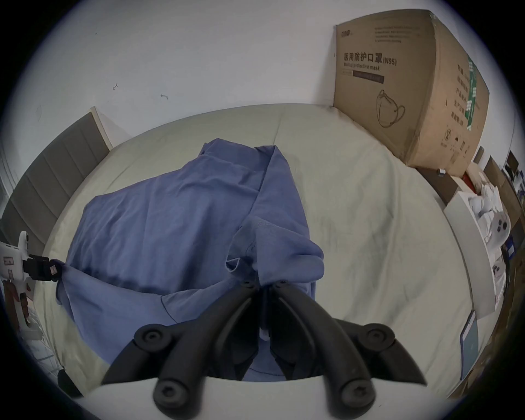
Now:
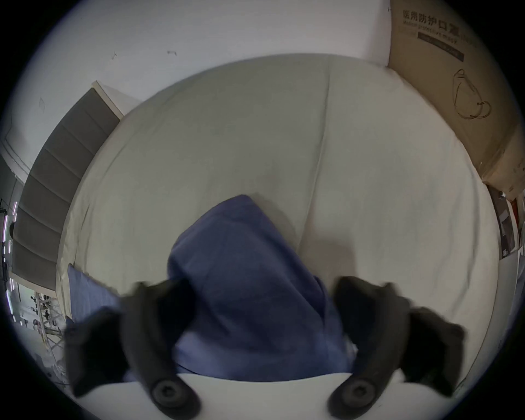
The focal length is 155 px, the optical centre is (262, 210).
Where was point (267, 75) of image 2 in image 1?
[240, 125]
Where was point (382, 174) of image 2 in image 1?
[306, 170]
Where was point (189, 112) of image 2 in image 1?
[186, 148]
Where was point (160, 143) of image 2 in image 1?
[167, 165]
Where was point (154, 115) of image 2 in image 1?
[152, 148]
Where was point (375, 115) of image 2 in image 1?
[307, 144]
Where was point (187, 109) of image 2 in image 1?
[184, 146]
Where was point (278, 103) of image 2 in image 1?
[248, 143]
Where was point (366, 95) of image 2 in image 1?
[304, 133]
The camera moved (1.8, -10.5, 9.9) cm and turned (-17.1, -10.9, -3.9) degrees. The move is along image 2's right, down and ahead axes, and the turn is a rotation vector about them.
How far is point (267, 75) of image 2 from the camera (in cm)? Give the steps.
In image 1: (240, 125)
Lens distortion: too large to triangulate
Estimated depth ≈ 26.8 cm
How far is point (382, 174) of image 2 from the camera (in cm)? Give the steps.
In image 1: (306, 170)
Lens distortion: too large to triangulate
Estimated depth ≈ 12.1 cm
